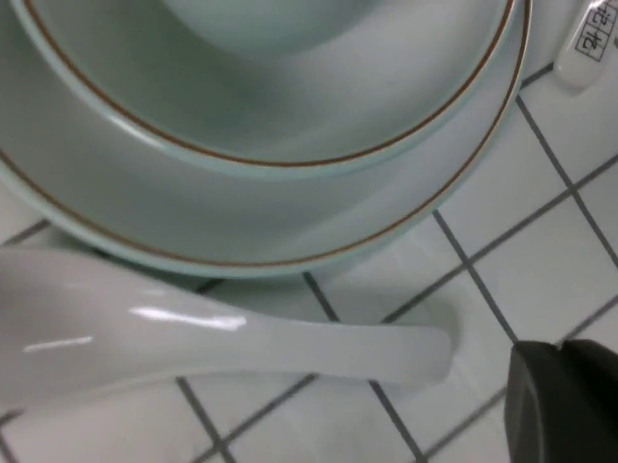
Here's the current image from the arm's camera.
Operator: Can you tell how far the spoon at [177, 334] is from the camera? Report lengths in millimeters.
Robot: 178 millimeters
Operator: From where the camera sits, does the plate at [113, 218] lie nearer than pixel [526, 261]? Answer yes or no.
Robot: yes
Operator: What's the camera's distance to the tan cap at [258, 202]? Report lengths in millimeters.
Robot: not in this picture
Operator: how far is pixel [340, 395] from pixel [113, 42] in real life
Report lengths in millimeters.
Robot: 127 millimeters
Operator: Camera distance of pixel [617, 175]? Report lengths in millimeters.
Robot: 220 millimeters
